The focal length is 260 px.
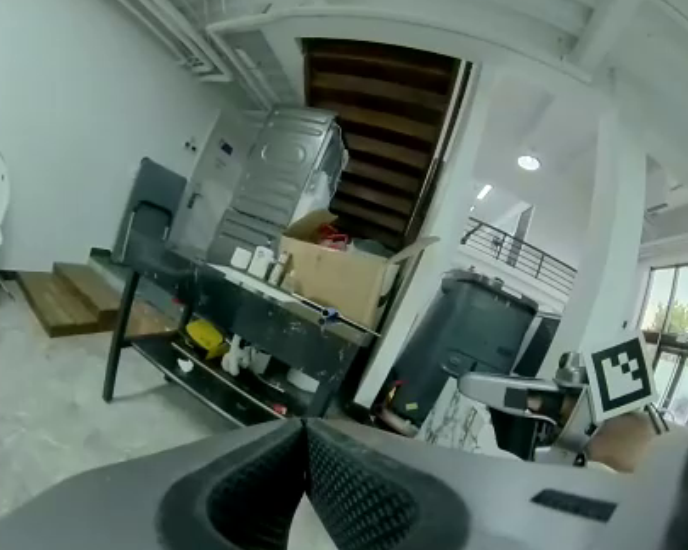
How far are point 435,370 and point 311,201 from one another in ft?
4.45

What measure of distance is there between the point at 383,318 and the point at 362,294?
1.17m

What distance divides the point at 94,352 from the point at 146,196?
5.874 ft

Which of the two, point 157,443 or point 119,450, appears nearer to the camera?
point 119,450

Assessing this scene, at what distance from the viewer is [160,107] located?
2065mm

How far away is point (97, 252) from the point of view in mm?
1891

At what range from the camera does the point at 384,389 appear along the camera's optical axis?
5.181ft

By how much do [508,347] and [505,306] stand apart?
0.24 m

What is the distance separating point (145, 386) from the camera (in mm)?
1147

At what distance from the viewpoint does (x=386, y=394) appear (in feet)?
5.07

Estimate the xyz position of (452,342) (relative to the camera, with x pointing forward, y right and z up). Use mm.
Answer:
(1435, 637, -378)

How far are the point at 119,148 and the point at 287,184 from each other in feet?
6.19

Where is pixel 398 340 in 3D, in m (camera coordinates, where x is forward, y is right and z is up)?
(1.408, 0.308, -0.361)

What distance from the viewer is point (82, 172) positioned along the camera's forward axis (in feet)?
4.97

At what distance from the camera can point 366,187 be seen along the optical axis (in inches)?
118.90

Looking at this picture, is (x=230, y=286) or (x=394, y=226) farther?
(x=394, y=226)

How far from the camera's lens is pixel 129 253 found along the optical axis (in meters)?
0.90

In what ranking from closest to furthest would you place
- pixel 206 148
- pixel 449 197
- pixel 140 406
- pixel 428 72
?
pixel 140 406 < pixel 449 197 < pixel 428 72 < pixel 206 148

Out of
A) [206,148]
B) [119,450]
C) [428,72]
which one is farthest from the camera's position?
[206,148]

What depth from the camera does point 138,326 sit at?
1.47 metres

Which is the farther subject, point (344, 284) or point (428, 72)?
point (428, 72)

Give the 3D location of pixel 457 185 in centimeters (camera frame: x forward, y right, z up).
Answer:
(144.0, 66.4, 51.7)

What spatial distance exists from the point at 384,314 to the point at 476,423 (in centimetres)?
160.9
